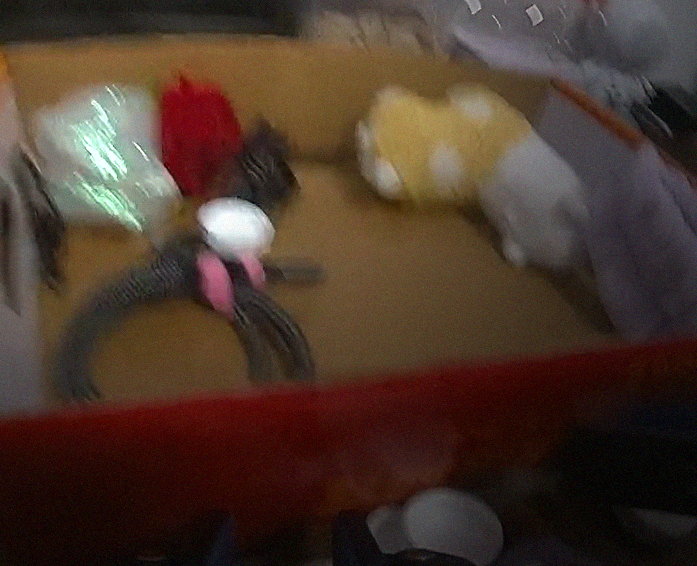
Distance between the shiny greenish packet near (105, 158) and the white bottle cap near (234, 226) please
Roughly 6.5 cm.
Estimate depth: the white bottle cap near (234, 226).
Close to 29.1 cm.
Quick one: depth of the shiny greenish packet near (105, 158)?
Close to 26.0 cm.
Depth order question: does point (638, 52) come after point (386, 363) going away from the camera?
yes
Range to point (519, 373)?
Point (519, 373) sits about 16.8 cm away.
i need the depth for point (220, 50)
I'd estimate 31.8 cm.
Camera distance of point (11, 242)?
The camera is 20.9 cm from point (11, 242).
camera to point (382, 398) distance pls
The camera is 15.3 cm from point (382, 398).
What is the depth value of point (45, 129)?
I'd estimate 25.6 cm.
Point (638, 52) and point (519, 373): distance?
Around 50.7 cm.
